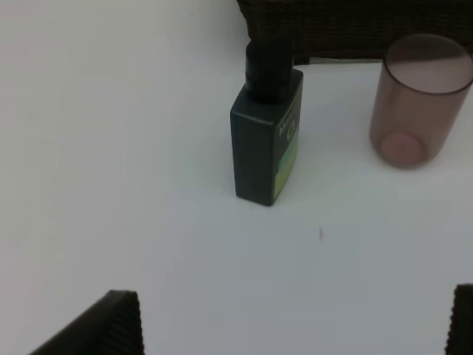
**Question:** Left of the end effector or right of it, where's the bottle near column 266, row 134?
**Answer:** left

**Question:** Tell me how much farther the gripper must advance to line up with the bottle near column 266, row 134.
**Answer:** 0.23 m

